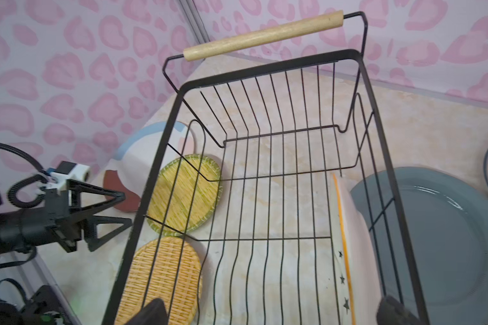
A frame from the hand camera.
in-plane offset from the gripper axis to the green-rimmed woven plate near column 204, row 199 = left 13 cm and down 13 cm
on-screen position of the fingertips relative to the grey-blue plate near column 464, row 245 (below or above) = below
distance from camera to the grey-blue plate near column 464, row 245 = 30 cm
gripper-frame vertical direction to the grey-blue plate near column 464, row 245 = down
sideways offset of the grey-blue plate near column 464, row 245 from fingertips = right 28 cm
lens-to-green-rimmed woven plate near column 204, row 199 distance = 44 cm
